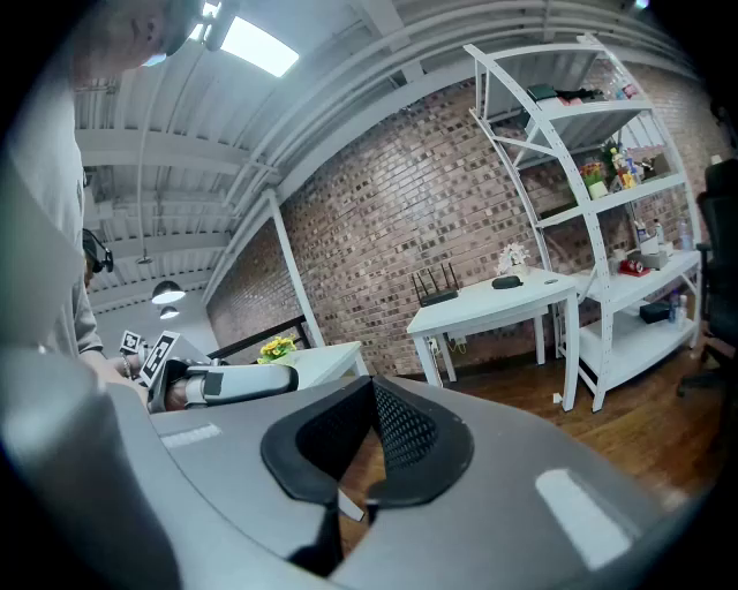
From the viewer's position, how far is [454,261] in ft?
3.843

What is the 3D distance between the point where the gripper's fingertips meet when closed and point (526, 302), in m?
0.746

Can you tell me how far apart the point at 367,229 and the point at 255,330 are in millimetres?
2824

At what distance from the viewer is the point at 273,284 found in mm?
2275

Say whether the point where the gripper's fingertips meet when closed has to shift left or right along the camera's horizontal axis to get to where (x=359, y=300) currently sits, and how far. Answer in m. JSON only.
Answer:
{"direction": "left", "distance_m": 0.109}

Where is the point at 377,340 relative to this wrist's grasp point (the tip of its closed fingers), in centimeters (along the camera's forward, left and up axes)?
(147.8, -6.3, -41.5)

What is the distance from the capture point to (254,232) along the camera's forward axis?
2322 millimetres

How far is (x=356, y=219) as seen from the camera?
147.7 cm

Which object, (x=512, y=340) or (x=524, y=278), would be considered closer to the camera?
(x=524, y=278)

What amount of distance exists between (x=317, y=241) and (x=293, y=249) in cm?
41.3

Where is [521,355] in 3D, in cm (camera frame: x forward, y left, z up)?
(100.0, -110.4, -48.0)

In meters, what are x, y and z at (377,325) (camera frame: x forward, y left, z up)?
(1.557, -0.054, -0.320)

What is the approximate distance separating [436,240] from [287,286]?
6.041 feet

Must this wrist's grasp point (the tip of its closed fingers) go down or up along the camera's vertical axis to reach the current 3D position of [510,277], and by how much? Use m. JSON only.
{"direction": "up", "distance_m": 0.118}

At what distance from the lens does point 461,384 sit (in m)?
1.172

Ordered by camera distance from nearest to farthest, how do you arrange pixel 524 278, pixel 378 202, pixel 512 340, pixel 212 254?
pixel 524 278 < pixel 512 340 < pixel 378 202 < pixel 212 254

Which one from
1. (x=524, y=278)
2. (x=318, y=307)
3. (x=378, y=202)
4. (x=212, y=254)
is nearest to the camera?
(x=524, y=278)

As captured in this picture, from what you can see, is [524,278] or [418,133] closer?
[524,278]

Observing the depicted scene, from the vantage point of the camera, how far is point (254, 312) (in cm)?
273.5

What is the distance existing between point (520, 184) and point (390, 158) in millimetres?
1001

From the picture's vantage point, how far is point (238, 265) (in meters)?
2.796

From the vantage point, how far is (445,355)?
124.4cm

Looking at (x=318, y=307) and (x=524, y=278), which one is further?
(x=318, y=307)

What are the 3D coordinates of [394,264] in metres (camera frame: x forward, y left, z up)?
(1.389, -0.188, 0.211)

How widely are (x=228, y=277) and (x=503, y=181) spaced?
4.580m

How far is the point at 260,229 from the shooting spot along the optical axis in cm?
227.2

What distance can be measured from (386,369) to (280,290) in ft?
5.570
